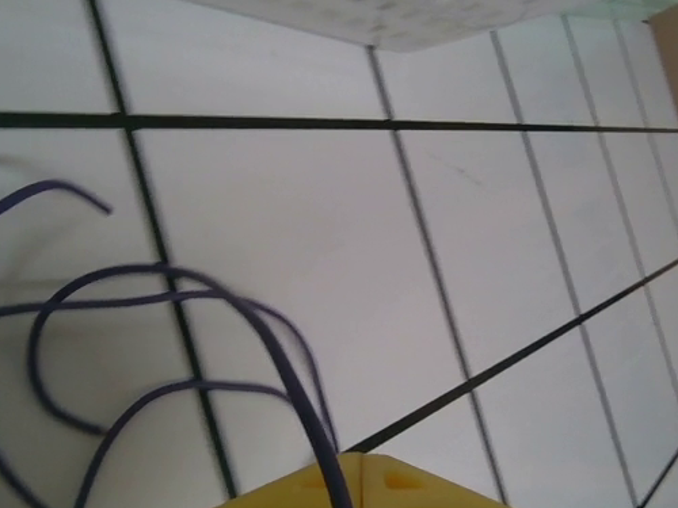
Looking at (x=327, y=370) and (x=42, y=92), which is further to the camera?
(x=327, y=370)

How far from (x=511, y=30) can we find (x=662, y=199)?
0.638 feet

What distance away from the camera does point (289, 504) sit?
7.1 centimetres

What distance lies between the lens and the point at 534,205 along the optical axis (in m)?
0.26

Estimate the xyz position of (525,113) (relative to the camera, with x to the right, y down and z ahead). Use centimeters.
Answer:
(9.5, -7.2, 27.4)

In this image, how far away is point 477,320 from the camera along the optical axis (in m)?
0.20

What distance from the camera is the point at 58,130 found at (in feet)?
0.40

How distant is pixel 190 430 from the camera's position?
12.3 cm

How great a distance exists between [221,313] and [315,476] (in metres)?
0.07

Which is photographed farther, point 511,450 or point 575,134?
point 575,134

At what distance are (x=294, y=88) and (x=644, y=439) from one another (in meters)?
0.26

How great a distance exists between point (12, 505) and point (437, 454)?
12.1 centimetres

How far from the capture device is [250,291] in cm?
14.3

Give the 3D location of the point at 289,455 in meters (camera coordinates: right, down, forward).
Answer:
(-0.013, 0.053, 0.138)

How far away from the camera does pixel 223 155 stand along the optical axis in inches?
5.86

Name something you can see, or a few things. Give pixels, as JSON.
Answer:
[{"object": "blue cable", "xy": [208, 282]}]

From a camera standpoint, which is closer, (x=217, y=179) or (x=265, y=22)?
(x=217, y=179)

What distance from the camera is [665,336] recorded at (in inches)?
12.99
